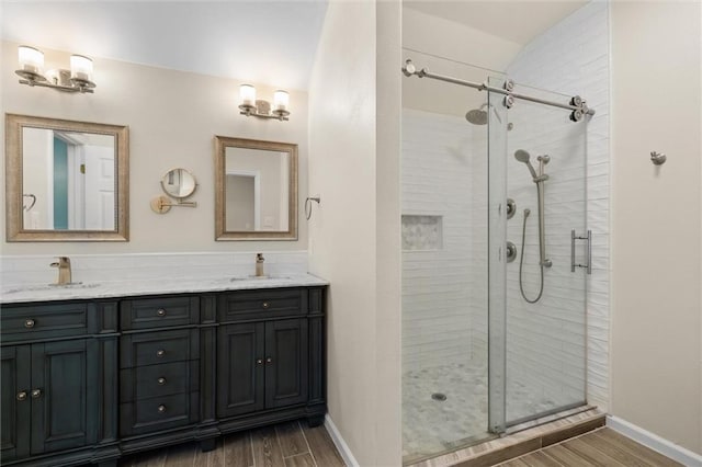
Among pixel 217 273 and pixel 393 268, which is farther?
pixel 217 273

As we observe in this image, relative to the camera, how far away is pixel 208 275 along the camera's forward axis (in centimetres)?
231

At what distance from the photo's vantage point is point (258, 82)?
244cm

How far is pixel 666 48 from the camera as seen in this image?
166cm

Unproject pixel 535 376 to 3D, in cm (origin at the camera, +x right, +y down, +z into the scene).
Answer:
(124, 96, 210)

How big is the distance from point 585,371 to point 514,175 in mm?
1347

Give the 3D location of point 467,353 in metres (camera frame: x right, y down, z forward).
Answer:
(0.99, 1.02, 2.67)

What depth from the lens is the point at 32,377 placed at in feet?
4.94

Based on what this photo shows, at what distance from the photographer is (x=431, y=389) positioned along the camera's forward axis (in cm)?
228

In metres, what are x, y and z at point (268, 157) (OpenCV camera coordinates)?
(-0.65, -0.60, 2.48)

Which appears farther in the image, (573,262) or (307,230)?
(307,230)

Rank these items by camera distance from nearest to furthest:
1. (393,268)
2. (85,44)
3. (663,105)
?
1. (393,268)
2. (663,105)
3. (85,44)

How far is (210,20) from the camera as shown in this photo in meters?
2.05

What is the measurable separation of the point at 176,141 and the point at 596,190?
9.34ft

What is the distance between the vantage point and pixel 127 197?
2.12m

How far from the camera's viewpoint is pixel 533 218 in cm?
216

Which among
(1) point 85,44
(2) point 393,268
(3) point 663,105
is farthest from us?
(1) point 85,44

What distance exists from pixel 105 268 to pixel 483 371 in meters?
2.86

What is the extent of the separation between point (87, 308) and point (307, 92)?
6.76ft

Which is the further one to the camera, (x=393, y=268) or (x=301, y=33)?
(x=301, y=33)

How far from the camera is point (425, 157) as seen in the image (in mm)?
2631

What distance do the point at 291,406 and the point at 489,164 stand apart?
6.19 feet

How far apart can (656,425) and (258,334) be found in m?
2.25
